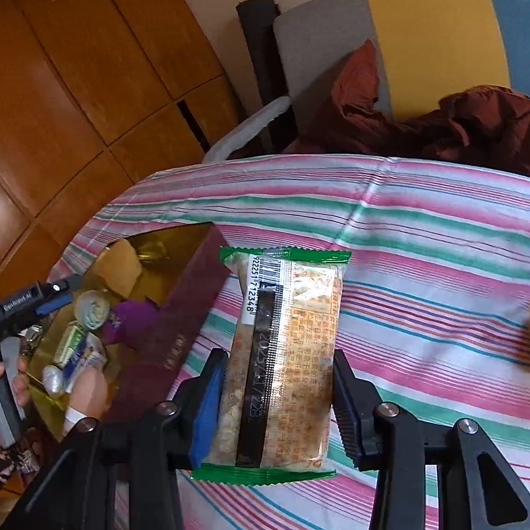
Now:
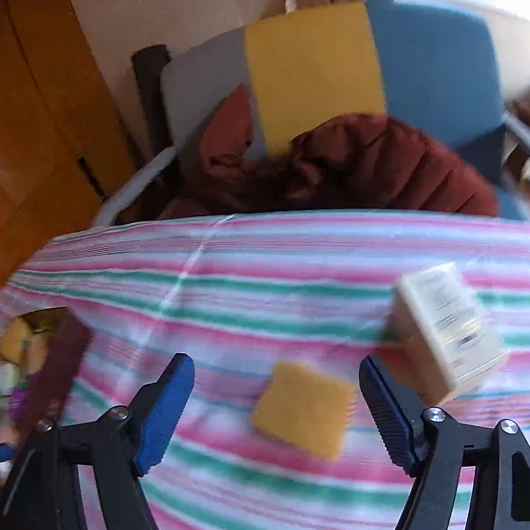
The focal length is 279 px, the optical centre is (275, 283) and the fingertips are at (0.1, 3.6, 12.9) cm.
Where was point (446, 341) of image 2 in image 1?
out of view
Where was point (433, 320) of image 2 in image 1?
out of view
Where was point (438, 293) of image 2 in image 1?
out of view
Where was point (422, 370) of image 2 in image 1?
out of view
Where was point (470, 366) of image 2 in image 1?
out of view
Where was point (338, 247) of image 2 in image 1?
[519, 203]
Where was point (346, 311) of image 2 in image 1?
out of view
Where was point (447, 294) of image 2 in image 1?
out of view
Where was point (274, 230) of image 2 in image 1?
[454, 177]
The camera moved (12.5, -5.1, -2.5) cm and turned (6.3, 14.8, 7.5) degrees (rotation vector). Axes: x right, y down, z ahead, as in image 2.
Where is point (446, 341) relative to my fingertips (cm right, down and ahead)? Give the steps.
Same point in image 1: out of view, so can't triangulate
Depth by eye: about 15.3 cm
Right of the camera: about 11.1 cm
Down from the camera: about 3.8 cm
Offset = (right, down, depth) - fingertips = (11.1, 3.8, 15.3) - (0.1, 3.6, 12.9) = (11.0, 0.2, 2.4) cm
Between the fingers? no
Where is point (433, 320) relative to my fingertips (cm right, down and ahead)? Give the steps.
Same point in image 1: out of view, so can't triangulate
Depth by eye: about 16.6 cm
Right of the camera: about 10.7 cm
Down from the camera: about 2.5 cm
Offset = (right, down, depth) - fingertips = (10.7, 2.5, 16.6) - (0.1, 3.6, 12.9) = (10.6, -1.1, 3.7) cm
Between the fingers? no
